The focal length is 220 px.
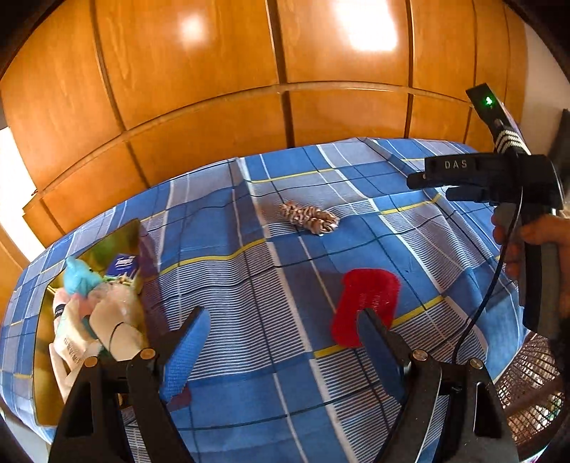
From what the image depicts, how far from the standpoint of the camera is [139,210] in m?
0.390

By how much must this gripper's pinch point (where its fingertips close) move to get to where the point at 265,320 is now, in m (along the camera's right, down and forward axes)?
(-0.018, 0.038, 0.082)

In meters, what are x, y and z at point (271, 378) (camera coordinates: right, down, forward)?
(-0.011, 0.117, 0.173)

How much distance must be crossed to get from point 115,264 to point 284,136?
0.453 metres

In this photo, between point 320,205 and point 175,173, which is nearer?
point 320,205

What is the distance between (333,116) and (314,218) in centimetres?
35.7

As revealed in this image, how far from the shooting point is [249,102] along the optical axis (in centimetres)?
40.1

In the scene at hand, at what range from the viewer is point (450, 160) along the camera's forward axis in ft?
0.413

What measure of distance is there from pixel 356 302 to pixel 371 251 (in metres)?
0.094

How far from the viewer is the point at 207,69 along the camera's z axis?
1.046 feet

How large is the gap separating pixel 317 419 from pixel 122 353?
0.183m

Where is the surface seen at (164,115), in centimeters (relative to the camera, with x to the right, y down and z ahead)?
(-26.1, -29.1, 36.1)

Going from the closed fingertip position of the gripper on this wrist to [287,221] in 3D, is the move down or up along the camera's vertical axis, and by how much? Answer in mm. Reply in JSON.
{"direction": "up", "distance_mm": 72}

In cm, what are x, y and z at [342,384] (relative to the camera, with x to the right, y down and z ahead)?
(5.1, 11.7, 15.8)

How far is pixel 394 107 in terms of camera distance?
470 millimetres

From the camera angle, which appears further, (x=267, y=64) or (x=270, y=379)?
(x=267, y=64)

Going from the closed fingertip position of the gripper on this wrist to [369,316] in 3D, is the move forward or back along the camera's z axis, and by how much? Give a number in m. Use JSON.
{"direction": "back", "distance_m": 0.031}

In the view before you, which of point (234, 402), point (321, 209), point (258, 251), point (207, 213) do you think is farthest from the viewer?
point (207, 213)

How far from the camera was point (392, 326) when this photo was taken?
190 mm

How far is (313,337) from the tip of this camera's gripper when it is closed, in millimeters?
84

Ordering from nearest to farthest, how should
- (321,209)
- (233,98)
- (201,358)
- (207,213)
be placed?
(201,358), (321,209), (207,213), (233,98)

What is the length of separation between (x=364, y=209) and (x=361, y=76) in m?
0.389

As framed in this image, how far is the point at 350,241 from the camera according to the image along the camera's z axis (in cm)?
27.3

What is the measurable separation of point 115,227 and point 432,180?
534 mm

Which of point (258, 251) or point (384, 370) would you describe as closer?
point (384, 370)

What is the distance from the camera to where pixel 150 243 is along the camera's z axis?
11.47 inches

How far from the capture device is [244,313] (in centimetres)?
22.1
